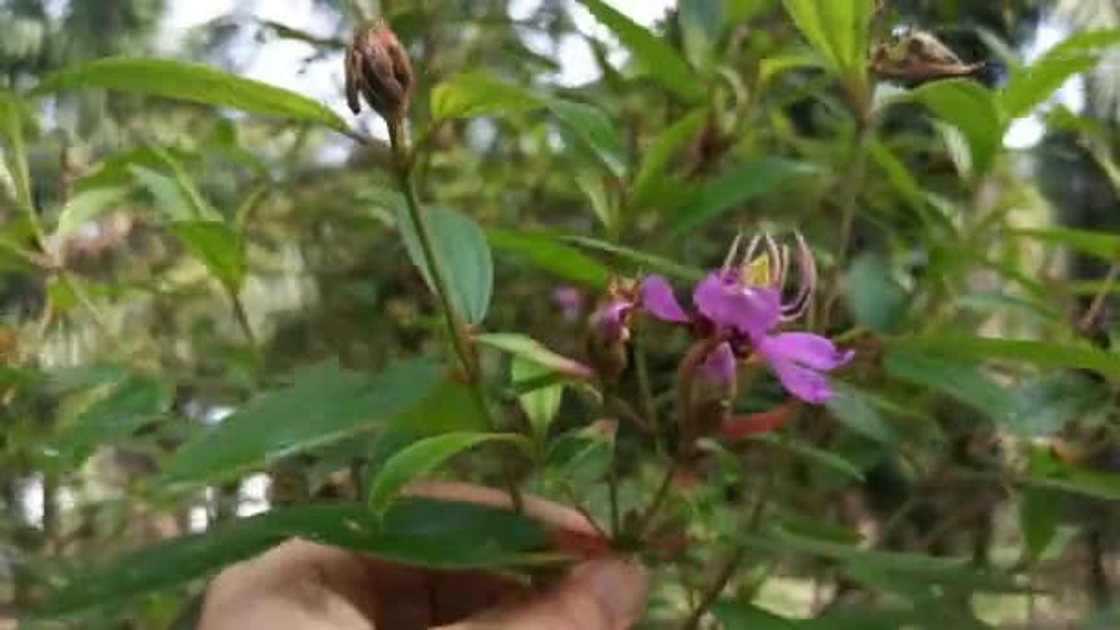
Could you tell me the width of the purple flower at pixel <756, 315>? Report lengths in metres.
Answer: approx. 0.035 metres
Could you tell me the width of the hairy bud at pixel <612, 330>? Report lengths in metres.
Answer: approx. 0.007 metres
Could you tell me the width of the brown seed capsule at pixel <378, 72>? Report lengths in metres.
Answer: approx. 0.010 metres
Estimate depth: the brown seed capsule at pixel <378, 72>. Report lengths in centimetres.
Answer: approx. 37.0 centimetres
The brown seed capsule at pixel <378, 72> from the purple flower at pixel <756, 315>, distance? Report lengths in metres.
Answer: approx. 0.075 metres
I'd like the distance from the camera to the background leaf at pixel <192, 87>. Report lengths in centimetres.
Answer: approx. 38.5 centimetres
